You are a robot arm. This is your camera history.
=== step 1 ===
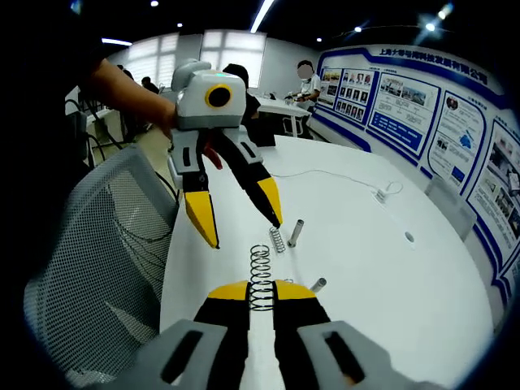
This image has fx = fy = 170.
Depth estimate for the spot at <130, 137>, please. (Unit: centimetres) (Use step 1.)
239
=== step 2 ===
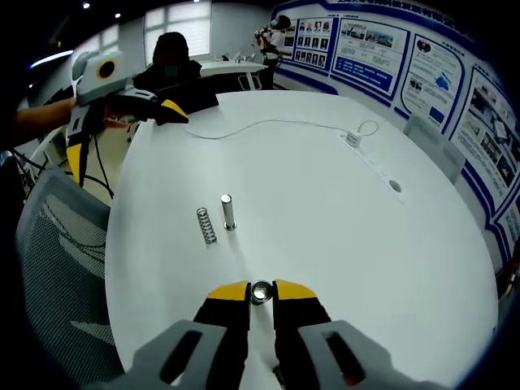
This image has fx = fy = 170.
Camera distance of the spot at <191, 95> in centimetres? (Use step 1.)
13
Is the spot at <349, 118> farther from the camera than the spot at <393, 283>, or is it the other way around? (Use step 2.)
spot at <349, 118>
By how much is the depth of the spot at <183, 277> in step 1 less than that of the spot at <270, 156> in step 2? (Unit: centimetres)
12
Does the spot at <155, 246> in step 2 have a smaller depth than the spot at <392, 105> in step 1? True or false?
True.
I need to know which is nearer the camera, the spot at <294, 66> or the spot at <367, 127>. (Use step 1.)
spot at <367, 127>
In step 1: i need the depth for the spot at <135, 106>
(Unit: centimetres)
19
